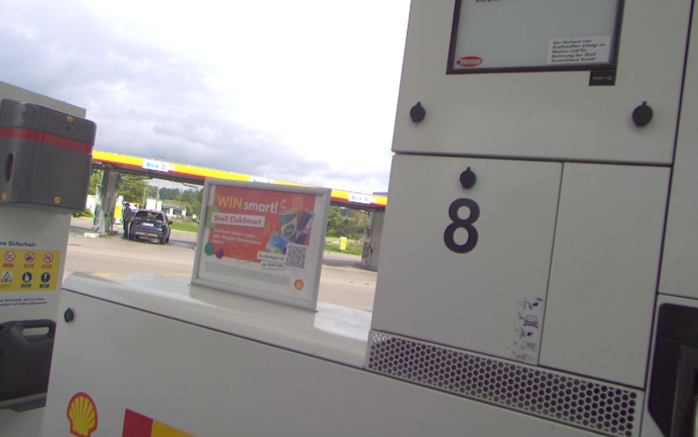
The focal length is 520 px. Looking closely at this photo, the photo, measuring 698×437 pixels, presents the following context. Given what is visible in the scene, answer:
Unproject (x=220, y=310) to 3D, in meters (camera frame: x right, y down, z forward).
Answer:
(-2.23, 1.53, 8.89)

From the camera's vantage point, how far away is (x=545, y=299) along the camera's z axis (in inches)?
986

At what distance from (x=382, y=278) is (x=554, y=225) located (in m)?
8.37

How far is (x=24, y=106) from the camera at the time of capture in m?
1.93

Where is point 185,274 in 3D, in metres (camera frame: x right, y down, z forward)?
(-4.79, 1.60, 15.04)

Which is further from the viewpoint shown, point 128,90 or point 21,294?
point 21,294

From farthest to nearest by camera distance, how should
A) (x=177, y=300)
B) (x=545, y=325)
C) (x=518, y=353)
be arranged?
(x=545, y=325) → (x=177, y=300) → (x=518, y=353)

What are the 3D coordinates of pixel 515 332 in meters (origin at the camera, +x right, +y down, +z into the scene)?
(3.49, 2.31, 11.02)

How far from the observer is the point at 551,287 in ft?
90.5

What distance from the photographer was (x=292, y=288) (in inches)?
619

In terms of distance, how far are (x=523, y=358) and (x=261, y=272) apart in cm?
1168

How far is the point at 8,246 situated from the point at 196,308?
10017 mm

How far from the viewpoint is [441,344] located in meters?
9.05

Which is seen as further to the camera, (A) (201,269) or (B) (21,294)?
(A) (201,269)

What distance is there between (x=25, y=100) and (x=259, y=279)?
14.9 meters

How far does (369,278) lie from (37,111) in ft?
71.7

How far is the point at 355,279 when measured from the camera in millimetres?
22148

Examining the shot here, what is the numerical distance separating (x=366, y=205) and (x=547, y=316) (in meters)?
14.0

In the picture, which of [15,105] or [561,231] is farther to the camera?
[561,231]

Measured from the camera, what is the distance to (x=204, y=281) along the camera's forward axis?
558 inches

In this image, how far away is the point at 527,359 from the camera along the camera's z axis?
888cm

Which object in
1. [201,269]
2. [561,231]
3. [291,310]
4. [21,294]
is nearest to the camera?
[21,294]

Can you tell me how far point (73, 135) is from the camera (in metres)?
1.97
